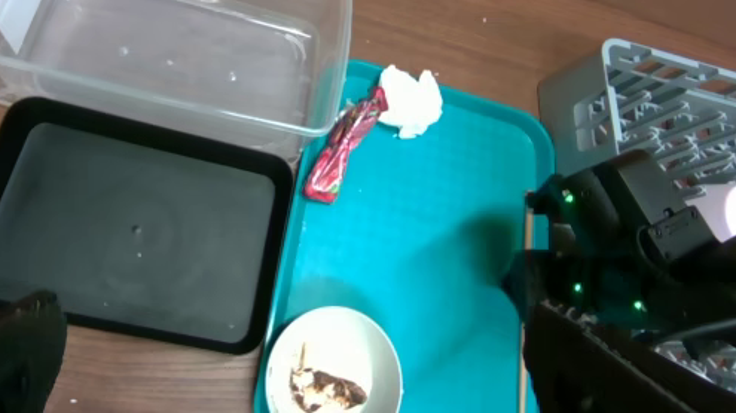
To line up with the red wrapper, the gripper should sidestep right.
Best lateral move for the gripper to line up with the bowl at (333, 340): right.
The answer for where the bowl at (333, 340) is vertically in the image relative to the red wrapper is down.
